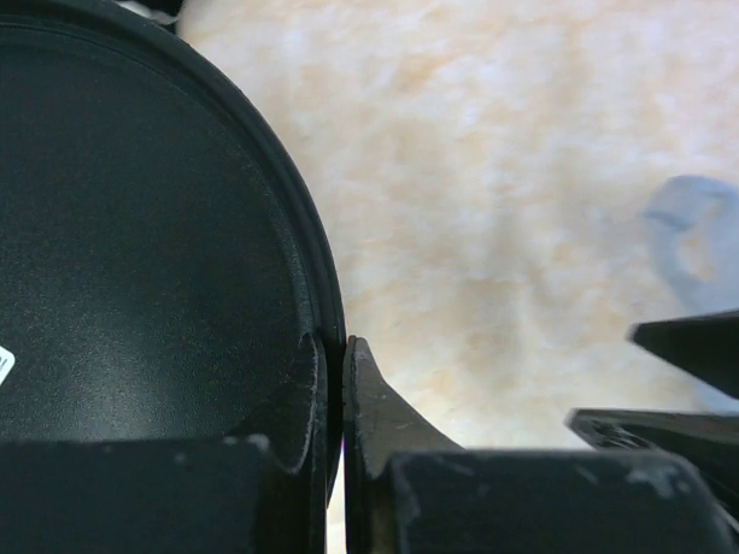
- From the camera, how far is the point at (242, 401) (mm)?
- 154 millimetres
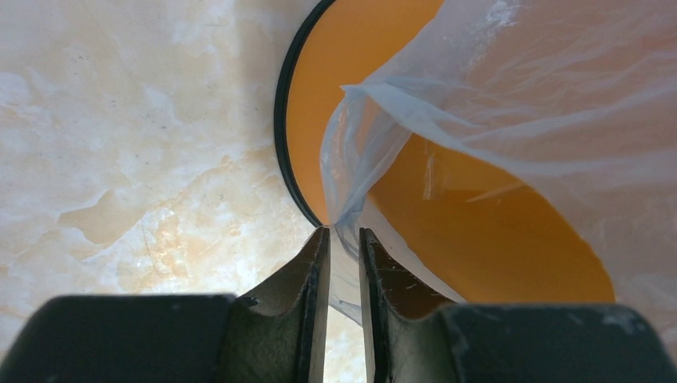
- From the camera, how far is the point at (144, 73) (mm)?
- 199 millimetres
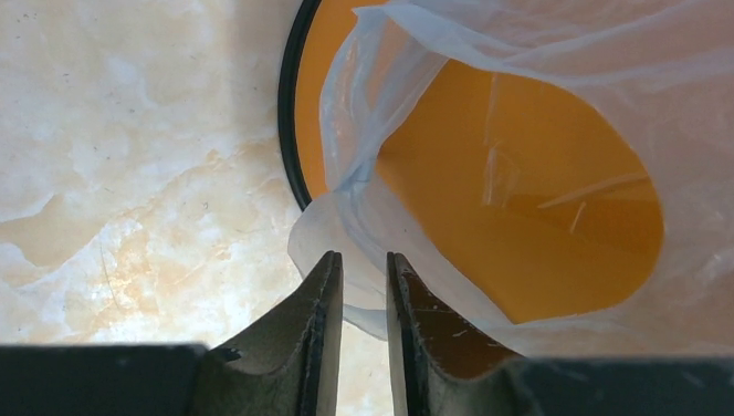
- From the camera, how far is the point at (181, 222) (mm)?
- 239 millimetres
